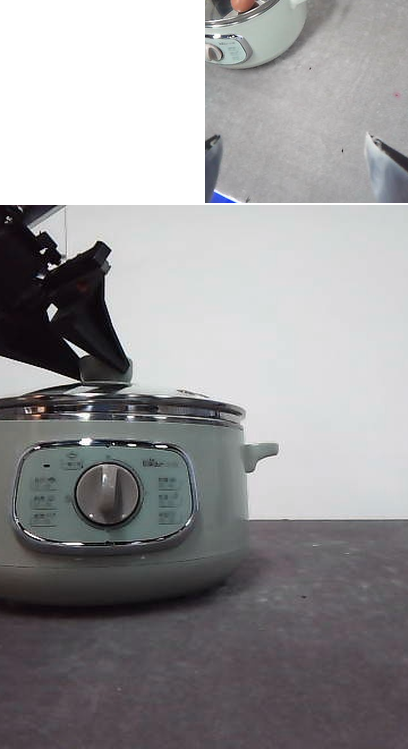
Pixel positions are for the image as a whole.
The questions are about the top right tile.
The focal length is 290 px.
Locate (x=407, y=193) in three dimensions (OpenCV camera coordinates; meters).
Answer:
(0.033, 0.030, 0.099)

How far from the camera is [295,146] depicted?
1.534 ft

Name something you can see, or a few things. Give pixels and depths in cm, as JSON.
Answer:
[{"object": "pot", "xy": [274, 29], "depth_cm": 46.3}]

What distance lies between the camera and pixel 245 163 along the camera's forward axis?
465mm

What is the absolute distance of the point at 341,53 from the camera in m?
0.53

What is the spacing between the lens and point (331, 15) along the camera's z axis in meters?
0.58

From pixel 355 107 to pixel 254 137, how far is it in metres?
0.18

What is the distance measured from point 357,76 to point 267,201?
9.91 inches

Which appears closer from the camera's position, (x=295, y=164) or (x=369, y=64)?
(x=295, y=164)

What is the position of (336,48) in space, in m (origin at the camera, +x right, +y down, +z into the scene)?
(0.056, -0.100, 0.541)

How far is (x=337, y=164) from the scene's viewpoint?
1.468 feet

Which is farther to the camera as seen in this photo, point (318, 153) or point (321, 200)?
point (318, 153)

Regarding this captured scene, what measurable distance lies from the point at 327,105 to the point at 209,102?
214 millimetres

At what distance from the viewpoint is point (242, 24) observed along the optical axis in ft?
1.39

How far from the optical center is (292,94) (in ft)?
1.67

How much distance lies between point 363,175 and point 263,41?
0.26 metres

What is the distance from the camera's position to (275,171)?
0.45m

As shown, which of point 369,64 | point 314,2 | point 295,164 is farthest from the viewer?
point 314,2
